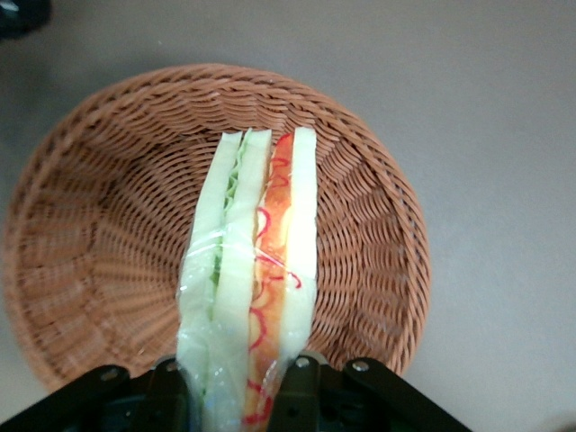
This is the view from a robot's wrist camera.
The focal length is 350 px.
What's the range from the camera to pixel [307, 369], in millimetres? No need to be exact. The camera is 112 mm from pixel [307, 369].
Please report how much more distance separates the camera from pixel [502, 113] than from pixel [138, 378]. (Unit: millimetres) No need to be exact. Close to 166 mm.
What's the spatial distance between pixel [235, 15] and pixel [502, 113], in millimetres? No need to be exact. It comes to 221 mm.
What's the camera depth reading for pixel [263, 78], in millimetres? No need to be exact. 216 mm from the camera.
Does pixel [265, 121] sit beyond the 100 mm mark from the camera? Reply YES or NO. YES
what is distance of pixel [235, 15] to the camera
(Unit: millimetres) No need to be exact. Depth: 257 mm.
Is pixel [49, 111] at less than 200 mm from the camera? Reply YES or NO. NO
What is the direct line distance between pixel [307, 369] and pixel [138, 378], in millimetres? No need to be exact. It comes to 54 mm.
